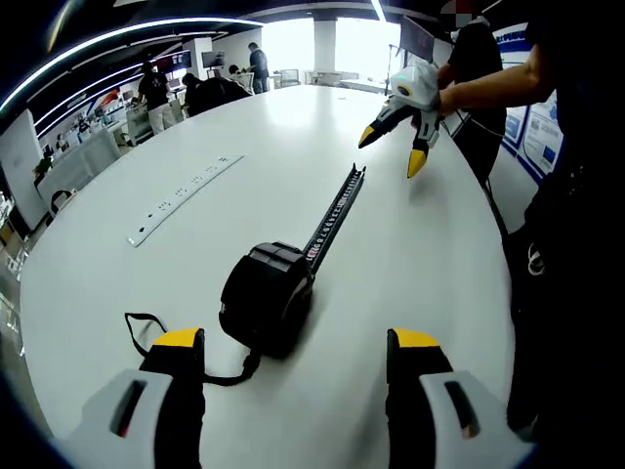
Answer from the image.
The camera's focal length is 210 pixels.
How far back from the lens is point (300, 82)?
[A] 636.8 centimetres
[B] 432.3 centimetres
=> B
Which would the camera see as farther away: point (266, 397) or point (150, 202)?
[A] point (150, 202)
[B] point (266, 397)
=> A
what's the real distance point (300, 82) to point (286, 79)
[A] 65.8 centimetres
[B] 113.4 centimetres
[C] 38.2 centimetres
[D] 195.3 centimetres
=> C
